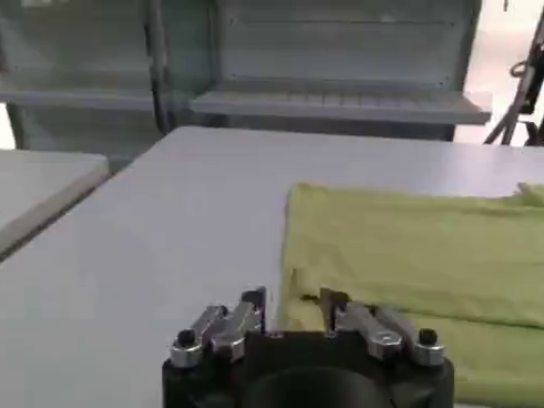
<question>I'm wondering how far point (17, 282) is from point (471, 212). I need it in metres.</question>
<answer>0.469</answer>
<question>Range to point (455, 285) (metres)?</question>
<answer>0.311</answer>
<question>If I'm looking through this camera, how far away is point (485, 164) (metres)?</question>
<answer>0.551</answer>
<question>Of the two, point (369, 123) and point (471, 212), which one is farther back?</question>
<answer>point (369, 123)</answer>
